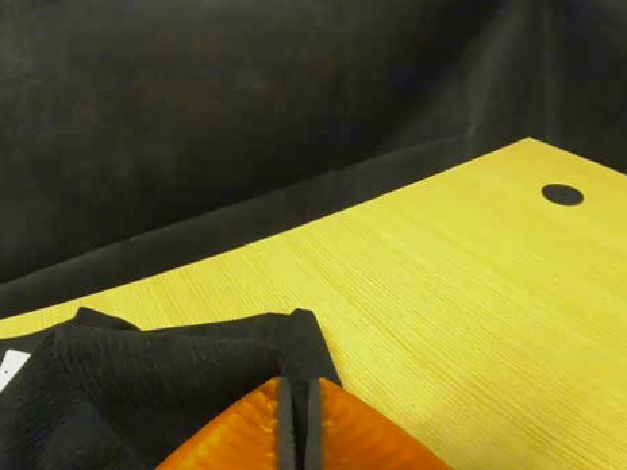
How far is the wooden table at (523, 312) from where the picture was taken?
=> 29.9 centimeters.
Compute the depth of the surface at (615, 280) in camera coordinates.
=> 31.2 centimeters.
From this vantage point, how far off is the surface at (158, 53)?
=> 38.4 centimeters.
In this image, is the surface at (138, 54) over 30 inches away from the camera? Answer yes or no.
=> No.
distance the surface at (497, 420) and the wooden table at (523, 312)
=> 10.8 centimeters.
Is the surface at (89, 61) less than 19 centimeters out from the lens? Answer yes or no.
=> No.
